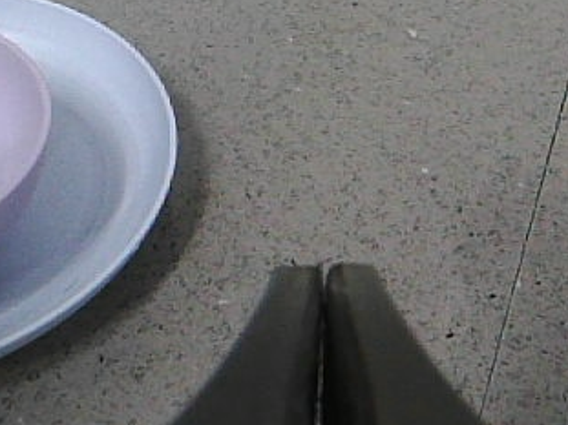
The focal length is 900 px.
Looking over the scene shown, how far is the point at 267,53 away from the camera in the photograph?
0.469 metres

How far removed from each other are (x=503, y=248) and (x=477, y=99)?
0.327ft

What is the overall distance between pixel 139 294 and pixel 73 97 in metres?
0.110

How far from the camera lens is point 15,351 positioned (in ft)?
1.116

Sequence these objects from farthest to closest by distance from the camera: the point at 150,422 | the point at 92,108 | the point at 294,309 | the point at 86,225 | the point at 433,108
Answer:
the point at 433,108 → the point at 92,108 → the point at 86,225 → the point at 150,422 → the point at 294,309

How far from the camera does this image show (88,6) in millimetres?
485

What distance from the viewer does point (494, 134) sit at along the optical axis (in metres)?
0.440

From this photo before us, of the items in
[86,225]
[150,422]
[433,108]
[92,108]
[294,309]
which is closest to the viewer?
[294,309]

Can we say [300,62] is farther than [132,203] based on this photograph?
Yes

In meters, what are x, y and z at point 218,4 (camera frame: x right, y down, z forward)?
(-0.037, -0.116, 0.496)

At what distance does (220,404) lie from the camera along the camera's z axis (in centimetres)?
8.4

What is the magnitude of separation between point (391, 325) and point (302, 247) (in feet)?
0.927

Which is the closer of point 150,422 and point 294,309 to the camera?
point 294,309

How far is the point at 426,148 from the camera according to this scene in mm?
429

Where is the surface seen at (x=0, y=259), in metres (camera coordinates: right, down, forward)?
(-0.108, 0.017, 0.357)

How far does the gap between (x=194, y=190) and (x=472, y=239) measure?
0.123 m

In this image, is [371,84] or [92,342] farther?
[371,84]

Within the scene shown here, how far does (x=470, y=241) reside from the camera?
1.286ft

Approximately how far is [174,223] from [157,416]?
0.088 meters

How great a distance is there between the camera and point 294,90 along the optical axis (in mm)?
452

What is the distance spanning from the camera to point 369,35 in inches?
19.20

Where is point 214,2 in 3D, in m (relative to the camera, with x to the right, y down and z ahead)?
(-0.039, -0.118, 0.497)
